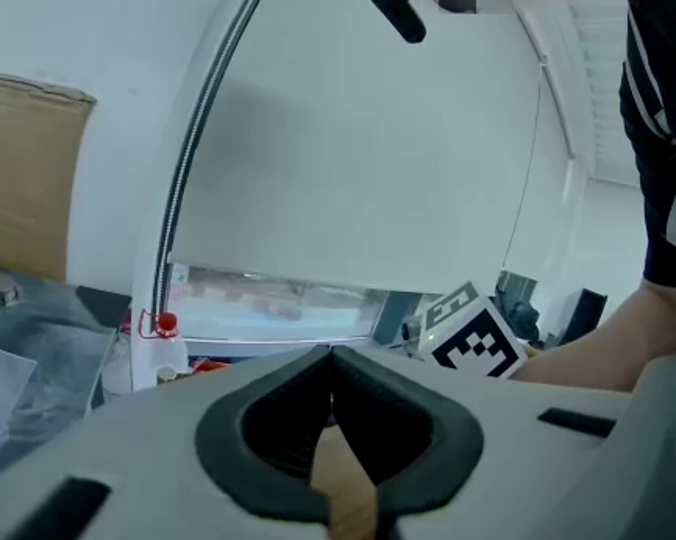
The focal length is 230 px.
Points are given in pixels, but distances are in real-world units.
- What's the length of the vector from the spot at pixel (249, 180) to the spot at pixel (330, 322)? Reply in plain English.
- Straight-line distance, the spot at pixel (249, 180) to the spot at pixel (330, 322): 797 millimetres.
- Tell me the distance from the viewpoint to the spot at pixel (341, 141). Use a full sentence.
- In this image, the depth of the spot at pixel (341, 141) is roughly 529 millimetres.
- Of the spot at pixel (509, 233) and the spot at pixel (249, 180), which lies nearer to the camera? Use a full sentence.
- Of the spot at pixel (509, 233) and the spot at pixel (249, 180), the camera is closer to the spot at pixel (249, 180).
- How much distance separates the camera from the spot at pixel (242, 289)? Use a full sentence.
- The spot at pixel (242, 289) is at a depth of 913 millimetres.
